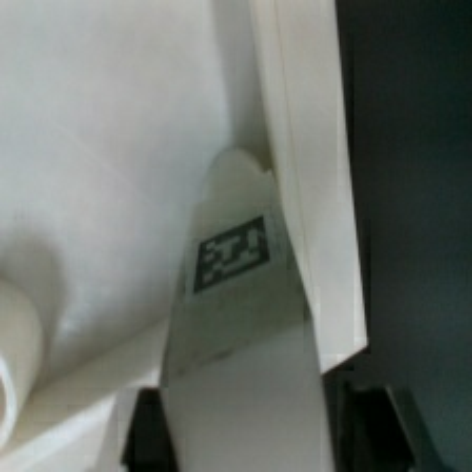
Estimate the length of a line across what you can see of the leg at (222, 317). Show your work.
Physical span: about 2.8 cm
Edges: (172, 325), (305, 306)
Span in pixels = sqrt((305 - 172)^2 + (325 - 306)^2) = 134 px
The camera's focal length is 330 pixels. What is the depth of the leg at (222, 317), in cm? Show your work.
Depth = focal length * physical span / span in pixels = 330 * 2.8 / 134 = 6.9 cm
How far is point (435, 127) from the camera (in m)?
0.16
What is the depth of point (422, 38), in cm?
14.9
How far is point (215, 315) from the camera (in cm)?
6.8
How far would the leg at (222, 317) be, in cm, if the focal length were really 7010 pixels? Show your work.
Depth = focal length * physical span / span in pixels = 7010 * 2.8 / 134 = 146.5 cm
